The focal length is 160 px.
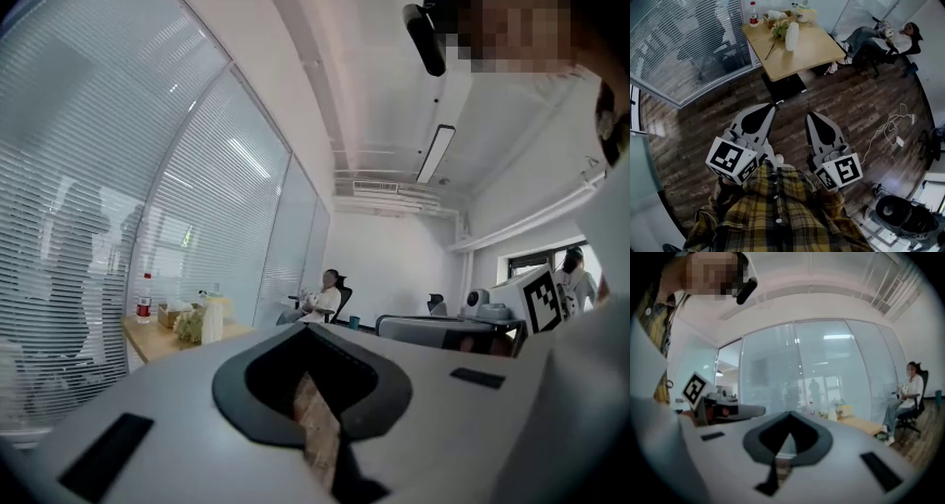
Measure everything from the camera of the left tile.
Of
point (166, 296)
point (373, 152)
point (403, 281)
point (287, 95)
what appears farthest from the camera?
point (403, 281)

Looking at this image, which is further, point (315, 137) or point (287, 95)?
point (315, 137)

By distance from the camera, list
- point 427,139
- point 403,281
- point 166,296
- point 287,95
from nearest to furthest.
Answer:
point 166,296
point 287,95
point 427,139
point 403,281

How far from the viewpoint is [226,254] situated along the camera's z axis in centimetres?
104.9

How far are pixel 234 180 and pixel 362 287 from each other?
2.897 meters

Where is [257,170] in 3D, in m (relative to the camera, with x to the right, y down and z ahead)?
(-0.465, -0.670, 1.206)

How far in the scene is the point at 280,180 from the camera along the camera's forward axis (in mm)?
1536

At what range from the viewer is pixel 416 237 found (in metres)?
3.125

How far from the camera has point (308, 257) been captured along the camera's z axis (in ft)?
8.251

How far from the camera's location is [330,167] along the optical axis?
295.8cm

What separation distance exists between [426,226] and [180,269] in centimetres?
396.1

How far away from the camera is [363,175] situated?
3157mm

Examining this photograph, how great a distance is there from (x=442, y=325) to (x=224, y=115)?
135.4 centimetres

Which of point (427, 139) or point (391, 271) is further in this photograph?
point (391, 271)

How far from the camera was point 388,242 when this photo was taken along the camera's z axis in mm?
3242

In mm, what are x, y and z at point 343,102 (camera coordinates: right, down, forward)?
(434, -2097, 1779)

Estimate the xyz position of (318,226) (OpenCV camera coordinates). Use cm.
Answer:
(6.7, -43.0, 278.2)

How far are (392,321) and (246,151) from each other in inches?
53.03

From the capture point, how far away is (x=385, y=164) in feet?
9.216

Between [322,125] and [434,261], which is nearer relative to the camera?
[322,125]

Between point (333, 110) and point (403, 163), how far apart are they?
1597 mm

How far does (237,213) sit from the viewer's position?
1085 millimetres

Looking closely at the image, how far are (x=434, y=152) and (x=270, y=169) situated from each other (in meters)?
1.972
